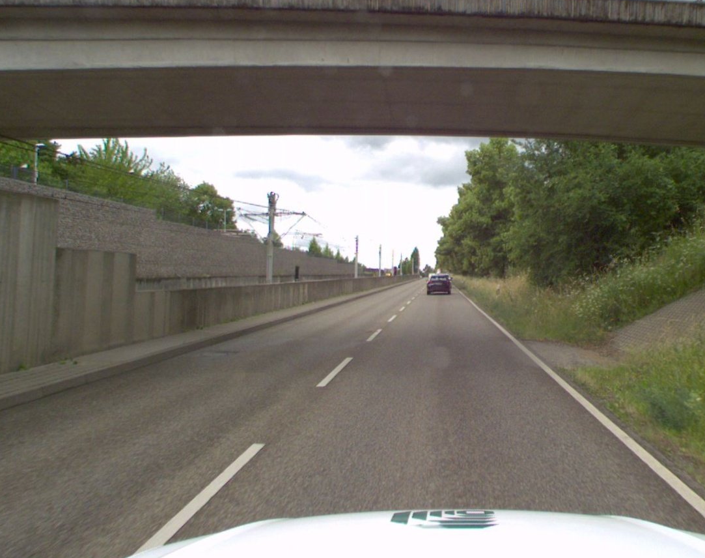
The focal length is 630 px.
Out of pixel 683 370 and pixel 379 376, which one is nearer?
pixel 683 370

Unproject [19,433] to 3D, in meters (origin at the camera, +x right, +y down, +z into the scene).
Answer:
(-3.20, 1.49, 6.72)

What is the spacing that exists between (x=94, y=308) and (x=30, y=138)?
6559mm

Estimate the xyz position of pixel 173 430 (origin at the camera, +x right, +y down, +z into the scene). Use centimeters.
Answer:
(-171, 147, 655)

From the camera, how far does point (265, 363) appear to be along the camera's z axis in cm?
1135

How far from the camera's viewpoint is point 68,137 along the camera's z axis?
1602 centimetres

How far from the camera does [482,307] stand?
91.7ft

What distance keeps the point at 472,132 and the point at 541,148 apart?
8.70 meters

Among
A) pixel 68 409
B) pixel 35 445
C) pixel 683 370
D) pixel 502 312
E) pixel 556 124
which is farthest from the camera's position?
pixel 502 312

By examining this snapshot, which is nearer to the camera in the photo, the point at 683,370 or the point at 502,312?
the point at 683,370

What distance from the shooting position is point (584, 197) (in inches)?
736

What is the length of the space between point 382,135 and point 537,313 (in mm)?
6930

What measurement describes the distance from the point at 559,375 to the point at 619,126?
710 cm

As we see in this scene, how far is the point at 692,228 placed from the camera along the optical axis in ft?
62.9

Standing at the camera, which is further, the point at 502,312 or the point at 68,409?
the point at 502,312

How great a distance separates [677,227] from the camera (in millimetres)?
20081

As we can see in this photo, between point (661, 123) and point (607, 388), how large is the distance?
25.5ft

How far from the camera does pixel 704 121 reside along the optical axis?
1254 centimetres

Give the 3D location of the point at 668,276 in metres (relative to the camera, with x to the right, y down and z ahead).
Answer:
(8.07, -0.05, 15.06)

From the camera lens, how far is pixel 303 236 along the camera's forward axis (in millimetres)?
41340

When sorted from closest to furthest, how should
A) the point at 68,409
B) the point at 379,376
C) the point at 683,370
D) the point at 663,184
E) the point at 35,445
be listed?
the point at 35,445 → the point at 683,370 → the point at 68,409 → the point at 379,376 → the point at 663,184

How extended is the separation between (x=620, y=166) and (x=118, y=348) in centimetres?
1685

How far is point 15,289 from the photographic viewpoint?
974 centimetres
